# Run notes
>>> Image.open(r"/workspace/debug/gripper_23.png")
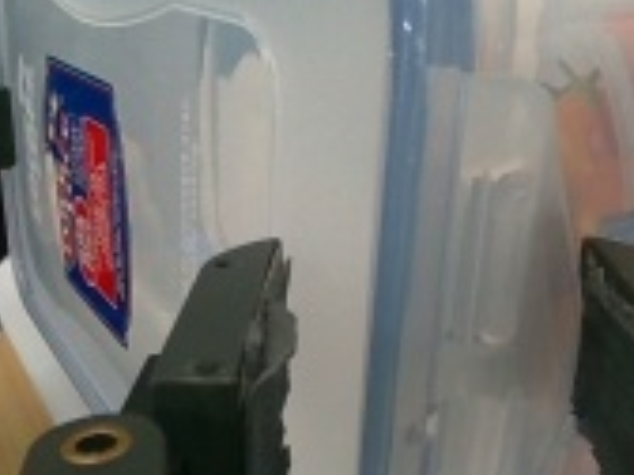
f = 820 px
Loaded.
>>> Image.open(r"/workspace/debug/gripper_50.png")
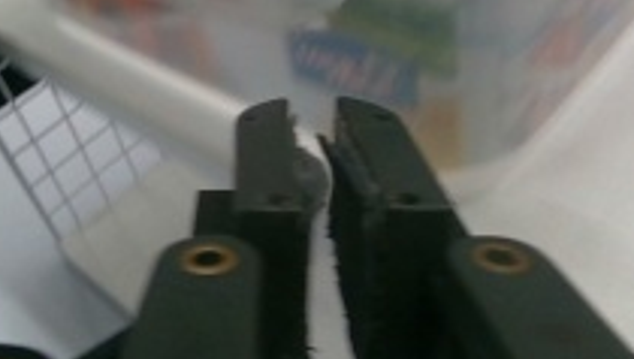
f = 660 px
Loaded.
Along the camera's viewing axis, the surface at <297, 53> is 0.134 m out.
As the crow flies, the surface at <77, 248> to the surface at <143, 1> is 0.283 m.
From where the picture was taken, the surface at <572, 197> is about 0.137 m away.
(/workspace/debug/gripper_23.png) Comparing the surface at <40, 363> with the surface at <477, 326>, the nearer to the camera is the surface at <477, 326>.
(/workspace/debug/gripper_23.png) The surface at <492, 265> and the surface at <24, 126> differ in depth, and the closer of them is the surface at <492, 265>.
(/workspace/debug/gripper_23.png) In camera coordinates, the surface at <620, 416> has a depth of 0.087 m.
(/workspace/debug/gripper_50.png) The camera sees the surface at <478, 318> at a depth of 0.067 m.
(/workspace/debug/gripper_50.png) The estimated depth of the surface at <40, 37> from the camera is 0.220 m.
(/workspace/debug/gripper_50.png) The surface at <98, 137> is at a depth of 0.500 m.
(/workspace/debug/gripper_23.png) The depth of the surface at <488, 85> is 0.084 m.
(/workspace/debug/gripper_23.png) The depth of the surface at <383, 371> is 0.093 m.
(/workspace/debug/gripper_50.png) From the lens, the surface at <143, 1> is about 0.163 m away.
